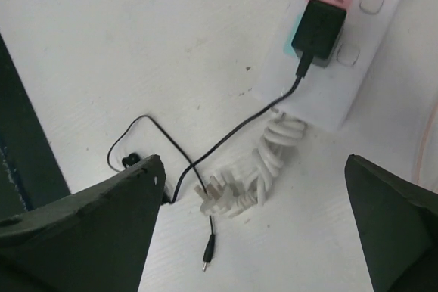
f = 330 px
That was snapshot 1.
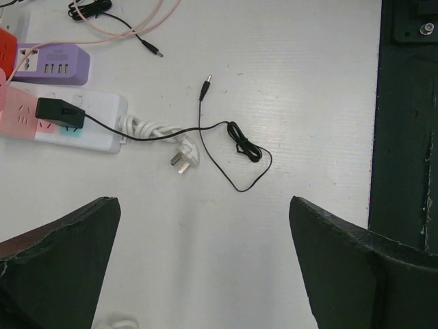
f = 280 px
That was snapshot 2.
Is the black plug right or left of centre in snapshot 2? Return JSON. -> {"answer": "left"}
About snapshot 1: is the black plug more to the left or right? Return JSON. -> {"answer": "right"}
